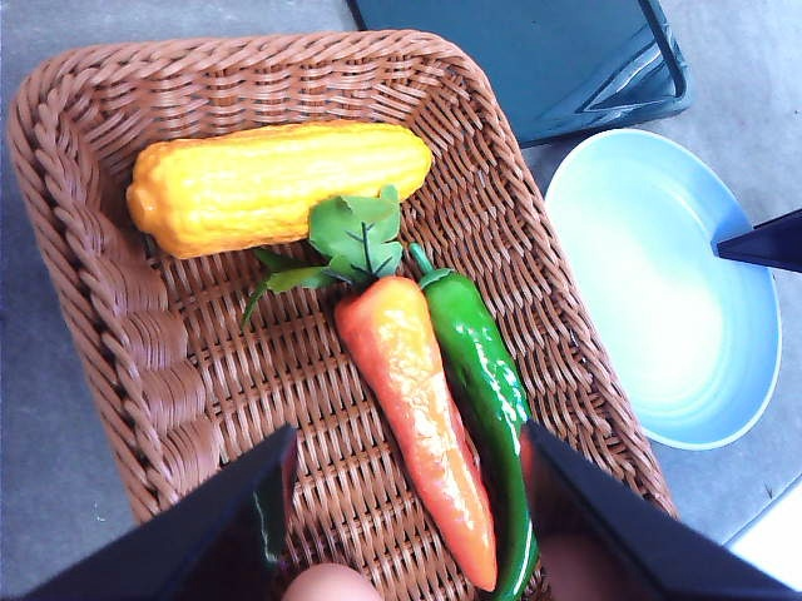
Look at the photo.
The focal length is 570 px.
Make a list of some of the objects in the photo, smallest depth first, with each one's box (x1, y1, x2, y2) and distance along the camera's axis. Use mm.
- brown wicker basket: [9, 31, 673, 600]; 206 mm
- yellow corn cob: [127, 120, 432, 258]; 213 mm
- orange carrot: [335, 277, 496, 591]; 234 mm
- green chili pepper: [410, 243, 538, 601]; 256 mm
- dark teal plastic tray: [350, 0, 689, 145]; 386 mm
- light blue bowl: [546, 129, 781, 449]; 386 mm

